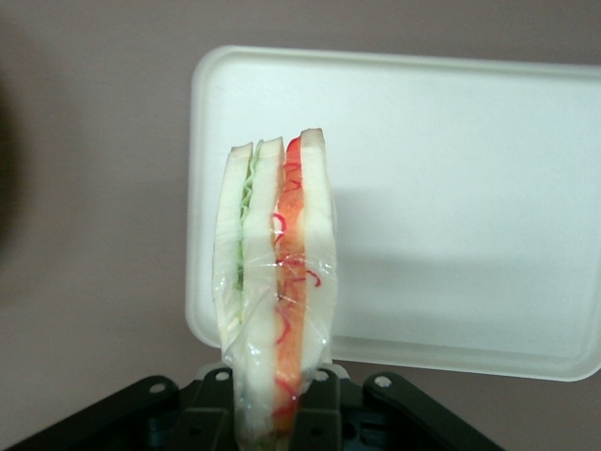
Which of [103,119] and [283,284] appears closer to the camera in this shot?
[283,284]

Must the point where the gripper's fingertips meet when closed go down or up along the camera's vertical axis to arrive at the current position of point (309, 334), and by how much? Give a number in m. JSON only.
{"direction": "up", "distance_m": 0.018}

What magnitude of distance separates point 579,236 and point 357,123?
216mm

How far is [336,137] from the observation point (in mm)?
316

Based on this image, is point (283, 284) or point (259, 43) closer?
point (283, 284)

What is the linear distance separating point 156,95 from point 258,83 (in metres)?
0.09

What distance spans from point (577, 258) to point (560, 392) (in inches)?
4.97

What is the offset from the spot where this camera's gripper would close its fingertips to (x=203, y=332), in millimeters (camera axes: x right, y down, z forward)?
(-83, 45, 184)

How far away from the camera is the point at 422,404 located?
3.98 inches

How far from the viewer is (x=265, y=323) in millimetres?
120

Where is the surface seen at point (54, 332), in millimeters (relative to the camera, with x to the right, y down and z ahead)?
(-248, 102, 361)

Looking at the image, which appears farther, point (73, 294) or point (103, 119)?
point (73, 294)

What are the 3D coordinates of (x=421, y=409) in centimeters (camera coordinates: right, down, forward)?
(3.2, 4.9, 9.9)

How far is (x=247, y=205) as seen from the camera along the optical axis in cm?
15.0

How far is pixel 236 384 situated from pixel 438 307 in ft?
0.85

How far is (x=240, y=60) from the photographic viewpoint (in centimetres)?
31.2

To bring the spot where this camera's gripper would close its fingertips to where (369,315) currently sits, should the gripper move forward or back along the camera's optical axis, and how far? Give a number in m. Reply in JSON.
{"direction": "forward", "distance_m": 0.173}

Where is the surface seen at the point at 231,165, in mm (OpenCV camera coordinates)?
(-33, -30, 168)

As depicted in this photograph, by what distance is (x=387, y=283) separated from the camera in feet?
1.09

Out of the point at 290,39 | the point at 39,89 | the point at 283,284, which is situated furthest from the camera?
the point at 39,89

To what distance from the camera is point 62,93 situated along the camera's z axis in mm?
328

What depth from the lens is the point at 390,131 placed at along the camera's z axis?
1.026 ft

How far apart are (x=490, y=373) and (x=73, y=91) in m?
0.46

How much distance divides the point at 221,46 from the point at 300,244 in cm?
25.4

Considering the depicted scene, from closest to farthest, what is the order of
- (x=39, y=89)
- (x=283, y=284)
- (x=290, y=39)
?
1. (x=283, y=284)
2. (x=290, y=39)
3. (x=39, y=89)

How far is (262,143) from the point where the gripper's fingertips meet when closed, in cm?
9.5

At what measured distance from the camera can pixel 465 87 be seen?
0.996 ft
